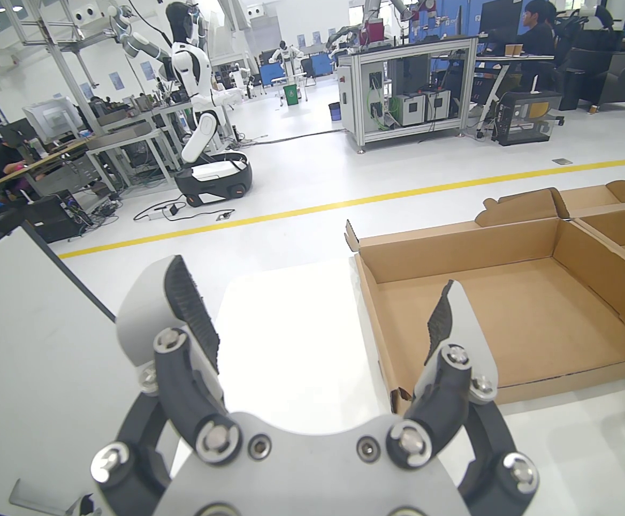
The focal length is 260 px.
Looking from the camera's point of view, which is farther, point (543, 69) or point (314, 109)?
point (314, 109)

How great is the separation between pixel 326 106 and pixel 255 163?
8.191 feet

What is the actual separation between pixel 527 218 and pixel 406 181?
1903 millimetres

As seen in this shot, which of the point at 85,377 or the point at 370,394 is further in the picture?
the point at 85,377

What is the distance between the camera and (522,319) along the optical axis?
315mm

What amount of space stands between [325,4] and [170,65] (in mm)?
4339

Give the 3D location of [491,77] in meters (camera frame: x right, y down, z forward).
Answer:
(1.810, -1.828, 2.511)

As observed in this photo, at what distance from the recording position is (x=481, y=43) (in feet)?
7.921

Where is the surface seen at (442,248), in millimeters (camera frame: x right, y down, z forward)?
(201, -15, 391)

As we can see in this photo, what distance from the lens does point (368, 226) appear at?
1.788 metres

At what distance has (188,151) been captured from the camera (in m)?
2.316

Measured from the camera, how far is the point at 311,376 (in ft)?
1.041

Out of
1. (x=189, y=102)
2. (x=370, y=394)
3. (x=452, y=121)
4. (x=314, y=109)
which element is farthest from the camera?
(x=314, y=109)

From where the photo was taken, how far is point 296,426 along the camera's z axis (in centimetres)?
27.0

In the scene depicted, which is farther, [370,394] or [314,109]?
[314,109]

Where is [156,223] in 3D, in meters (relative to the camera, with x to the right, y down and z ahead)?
(-1.479, -0.328, 2.408)

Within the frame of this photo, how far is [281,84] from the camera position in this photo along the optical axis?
20.838 ft

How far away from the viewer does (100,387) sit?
457 mm

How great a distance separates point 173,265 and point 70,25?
4983mm

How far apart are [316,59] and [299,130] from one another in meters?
3.030

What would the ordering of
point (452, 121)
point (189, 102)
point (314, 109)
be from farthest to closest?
1. point (314, 109)
2. point (452, 121)
3. point (189, 102)

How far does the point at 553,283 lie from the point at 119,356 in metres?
0.792

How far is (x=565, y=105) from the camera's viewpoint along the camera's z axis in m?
2.957
